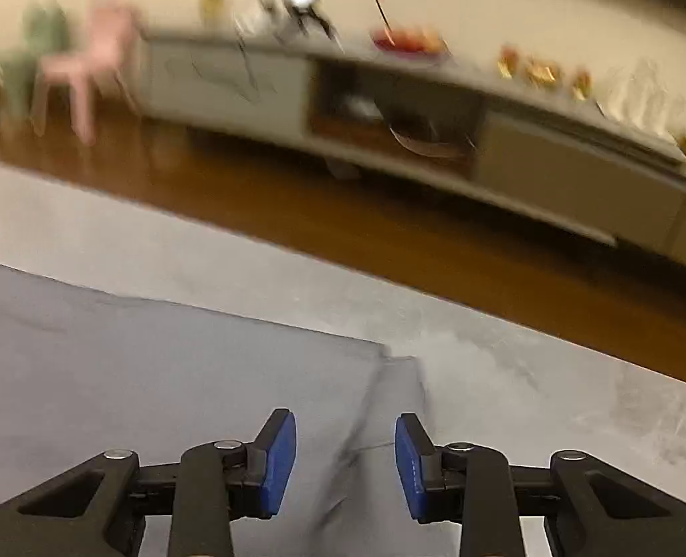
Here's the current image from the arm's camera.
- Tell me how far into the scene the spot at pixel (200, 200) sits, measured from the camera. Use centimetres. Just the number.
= 136.8
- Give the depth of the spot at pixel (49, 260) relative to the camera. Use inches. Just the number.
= 12.3
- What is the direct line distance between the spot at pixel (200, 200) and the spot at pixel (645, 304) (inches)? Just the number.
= 50.0
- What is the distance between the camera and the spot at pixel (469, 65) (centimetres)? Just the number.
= 131.5
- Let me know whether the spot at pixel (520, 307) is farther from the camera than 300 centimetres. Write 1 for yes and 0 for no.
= 0
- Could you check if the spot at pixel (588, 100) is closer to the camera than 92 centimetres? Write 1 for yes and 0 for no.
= 0
